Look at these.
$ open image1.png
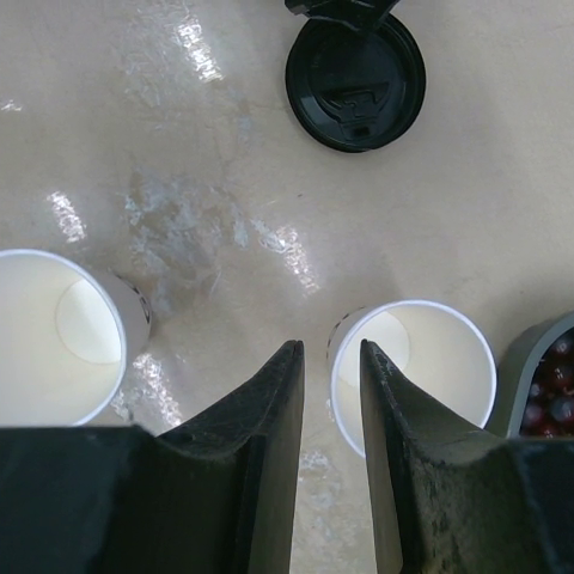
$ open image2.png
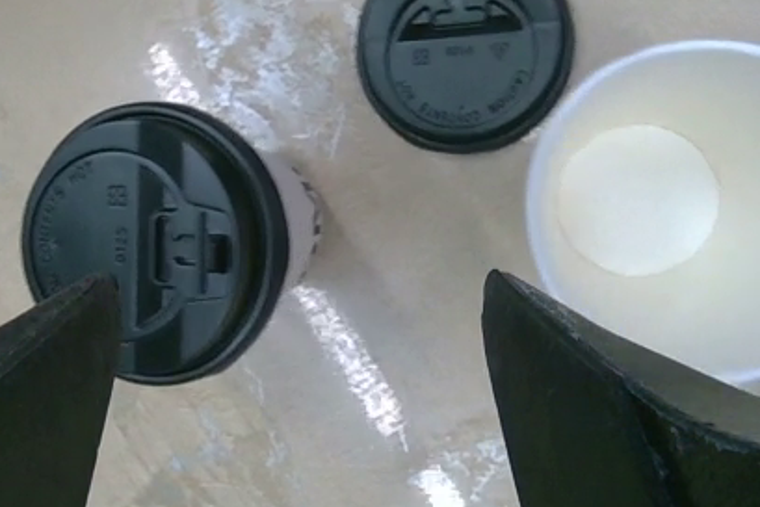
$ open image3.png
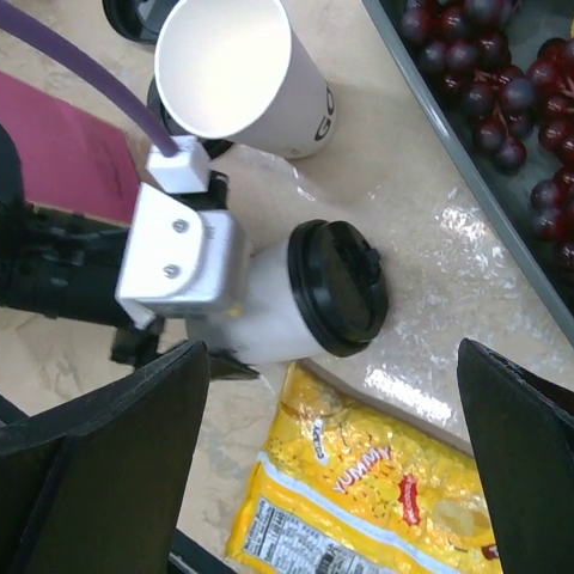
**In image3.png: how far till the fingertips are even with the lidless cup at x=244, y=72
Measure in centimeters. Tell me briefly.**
17.4 cm ahead.

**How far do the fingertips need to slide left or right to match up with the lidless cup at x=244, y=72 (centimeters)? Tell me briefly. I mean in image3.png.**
Should be 4.9 cm left.

